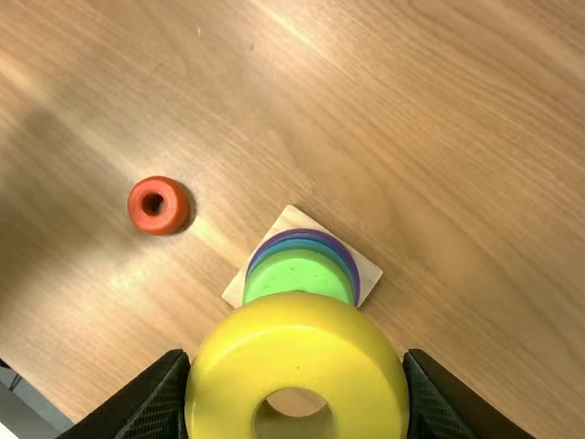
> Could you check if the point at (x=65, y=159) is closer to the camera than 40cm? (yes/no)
Yes.
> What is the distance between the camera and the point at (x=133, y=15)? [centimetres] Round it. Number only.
31
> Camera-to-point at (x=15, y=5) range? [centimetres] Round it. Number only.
32
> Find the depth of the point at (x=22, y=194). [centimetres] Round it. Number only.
31
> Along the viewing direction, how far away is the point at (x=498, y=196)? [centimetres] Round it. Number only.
30
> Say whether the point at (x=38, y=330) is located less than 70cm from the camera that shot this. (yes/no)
Yes.
